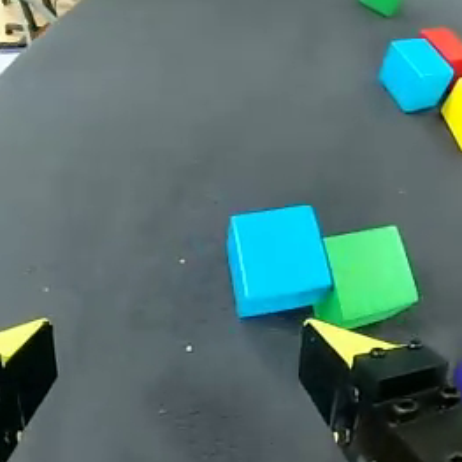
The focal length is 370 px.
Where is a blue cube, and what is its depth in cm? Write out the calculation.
Location: (274, 246)
Edges: (269, 211), (287, 309)
Size in pixels = sqrt((287 - 269)^2 + (309 - 211)^2) = 100 px
True size: about 3.3 cm
Distance = focal length * true size / size in pixels = 370 * 3.3 / 100 = 12.2 cm
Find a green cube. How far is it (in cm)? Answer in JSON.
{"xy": [373, 278], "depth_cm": 10.9}
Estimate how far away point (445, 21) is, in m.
0.236
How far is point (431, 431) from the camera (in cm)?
4.7
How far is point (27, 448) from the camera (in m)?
0.108
